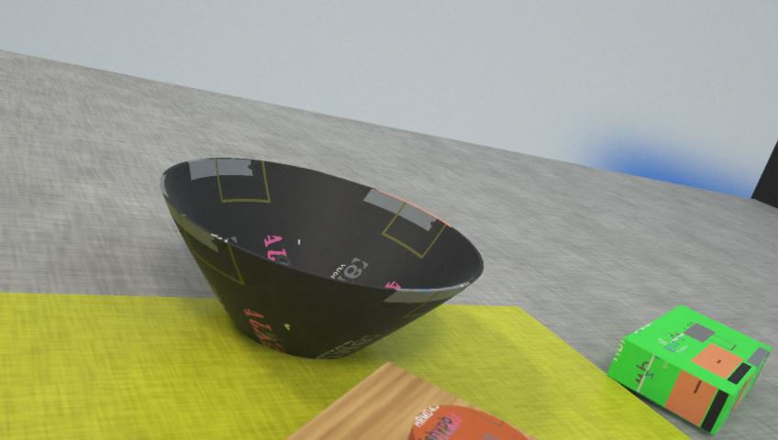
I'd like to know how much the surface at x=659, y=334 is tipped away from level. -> 0°
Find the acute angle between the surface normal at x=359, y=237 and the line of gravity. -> 53°
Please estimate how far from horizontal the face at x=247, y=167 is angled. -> 60°
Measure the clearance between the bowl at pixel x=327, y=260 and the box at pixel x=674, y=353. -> 0.106 m
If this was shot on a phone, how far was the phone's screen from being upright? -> 16°
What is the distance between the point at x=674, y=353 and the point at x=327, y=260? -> 0.196 m
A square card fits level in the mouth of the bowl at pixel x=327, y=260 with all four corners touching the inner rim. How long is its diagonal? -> 0.149 m
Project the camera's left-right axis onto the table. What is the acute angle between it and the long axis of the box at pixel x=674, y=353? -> 51°
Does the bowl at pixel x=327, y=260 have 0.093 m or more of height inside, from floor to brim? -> No
